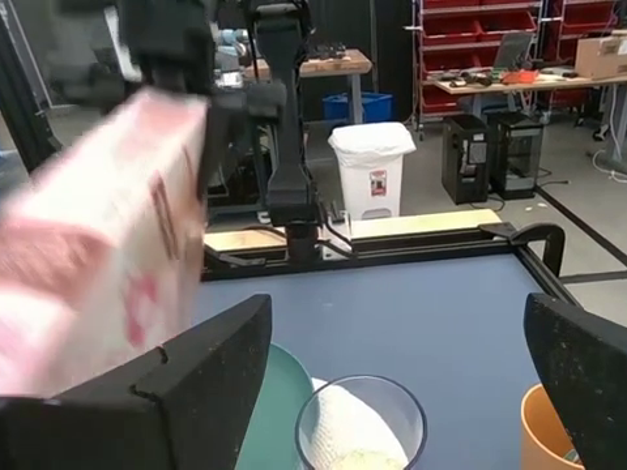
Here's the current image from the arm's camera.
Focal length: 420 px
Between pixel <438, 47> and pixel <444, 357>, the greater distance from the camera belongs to pixel <438, 47>.
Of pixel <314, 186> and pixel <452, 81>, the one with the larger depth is pixel <452, 81>.
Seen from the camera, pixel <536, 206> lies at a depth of 2737 millimetres.
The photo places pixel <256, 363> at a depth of 95 millimetres.
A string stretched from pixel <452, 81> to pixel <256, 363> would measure 3386 millimetres.
